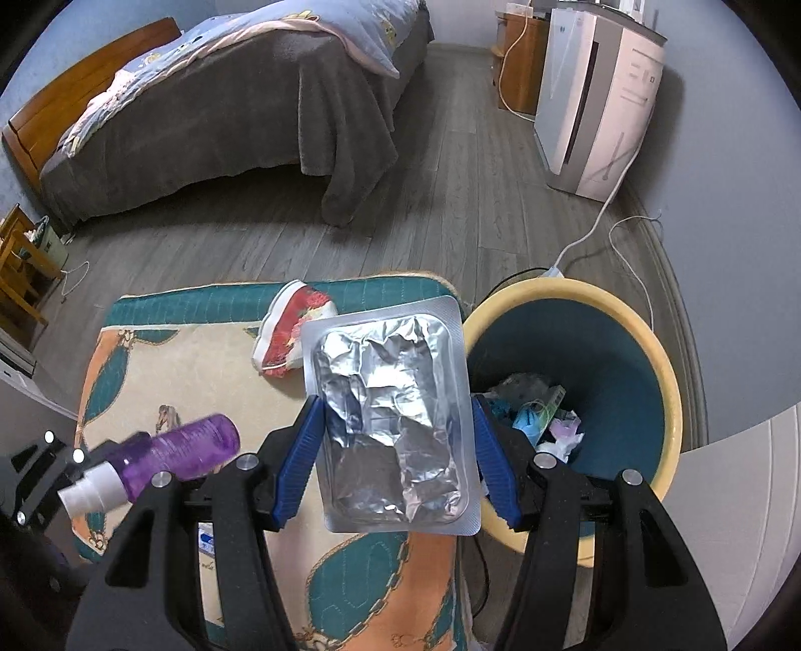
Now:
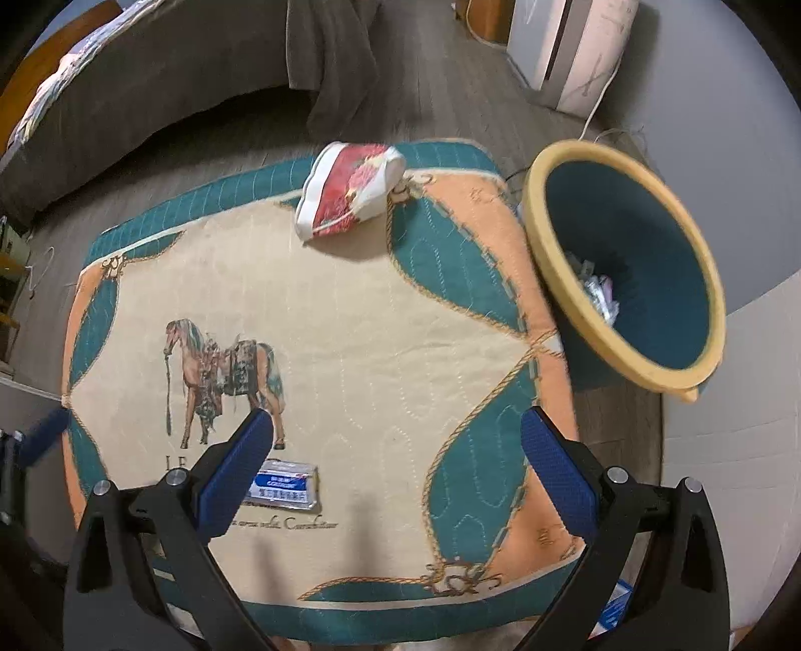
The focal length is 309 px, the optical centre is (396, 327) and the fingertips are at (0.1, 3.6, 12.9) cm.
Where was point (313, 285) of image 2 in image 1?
[261, 409]
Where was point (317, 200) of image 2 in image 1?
[268, 340]
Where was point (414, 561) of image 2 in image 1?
[294, 621]
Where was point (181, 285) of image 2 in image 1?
[173, 376]
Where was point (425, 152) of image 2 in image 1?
[372, 292]
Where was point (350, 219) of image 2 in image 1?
[285, 369]
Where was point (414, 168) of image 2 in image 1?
[355, 312]
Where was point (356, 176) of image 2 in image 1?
[298, 326]
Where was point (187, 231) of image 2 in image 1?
[181, 331]
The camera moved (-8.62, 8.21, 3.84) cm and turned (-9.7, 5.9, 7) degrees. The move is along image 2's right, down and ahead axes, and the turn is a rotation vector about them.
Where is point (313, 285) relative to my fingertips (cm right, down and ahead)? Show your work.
In image 1: (261, 409)
Lens distortion: too large to triangulate
Depth ≈ 22.2 cm
Right of the camera ≈ -6.2 cm
Down from the camera ≈ -3.2 cm
From the fingertips = (right, down, depth) - fingertips = (-6.2, -3.2, 22.2) - (0.1, 3.6, 12.9) = (-6.3, -6.8, 9.3) cm
Between the fingers? no
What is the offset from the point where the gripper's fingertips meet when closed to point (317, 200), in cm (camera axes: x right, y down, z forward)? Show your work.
In image 1: (268, 340)
Lens distortion: too large to triangulate
Depth ≈ 22.0 cm
Right of the camera ≈ -6.2 cm
Down from the camera ≈ -9.9 cm
From the fingertips = (right, down, depth) - fingertips = (-6.2, -9.9, 22.0) - (0.1, 3.6, 12.9) = (-6.3, -13.5, 9.1) cm
Between the fingers? no
